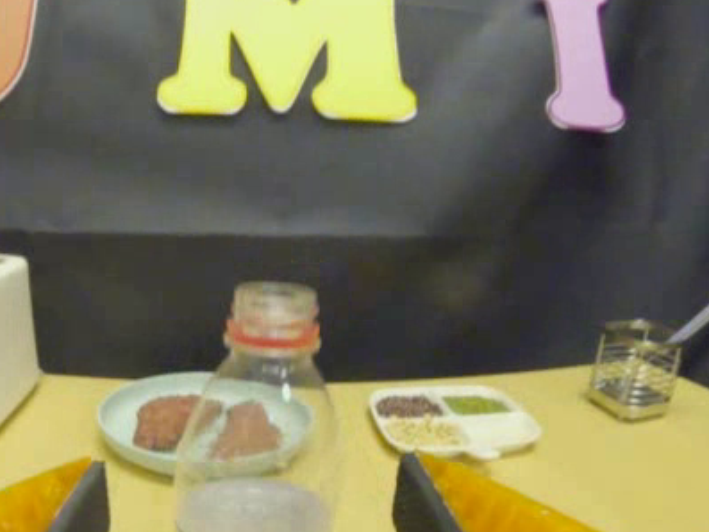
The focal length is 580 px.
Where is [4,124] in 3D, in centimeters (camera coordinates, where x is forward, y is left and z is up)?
(59.2, 41.4, 19.6)

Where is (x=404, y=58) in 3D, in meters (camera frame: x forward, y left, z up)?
(0.741, -0.076, 0.317)

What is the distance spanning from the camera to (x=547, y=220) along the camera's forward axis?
2.699ft

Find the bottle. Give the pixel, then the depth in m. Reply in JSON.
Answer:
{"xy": [252, 504], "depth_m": 0.173}

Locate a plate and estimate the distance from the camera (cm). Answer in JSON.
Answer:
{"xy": [124, 416], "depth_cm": 51.7}

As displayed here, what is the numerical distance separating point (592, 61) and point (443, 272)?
1.516 ft

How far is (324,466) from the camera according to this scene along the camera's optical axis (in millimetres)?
183

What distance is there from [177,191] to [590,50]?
681mm

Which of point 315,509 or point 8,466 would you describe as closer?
point 315,509

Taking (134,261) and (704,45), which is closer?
(134,261)

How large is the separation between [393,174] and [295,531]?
0.61 m

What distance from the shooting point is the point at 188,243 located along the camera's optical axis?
66.7cm

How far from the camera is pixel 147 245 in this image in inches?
25.69

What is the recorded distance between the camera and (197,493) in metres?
0.18

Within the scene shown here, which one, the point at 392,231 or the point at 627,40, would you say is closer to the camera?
the point at 392,231

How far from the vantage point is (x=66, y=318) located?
63.3 centimetres

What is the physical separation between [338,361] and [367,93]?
15.62 inches

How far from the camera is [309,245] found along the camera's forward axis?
712 mm

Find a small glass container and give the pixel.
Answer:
[636, 370]

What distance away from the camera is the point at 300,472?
0.18 meters

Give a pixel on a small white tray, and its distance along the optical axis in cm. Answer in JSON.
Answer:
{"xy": [456, 420], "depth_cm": 55.4}
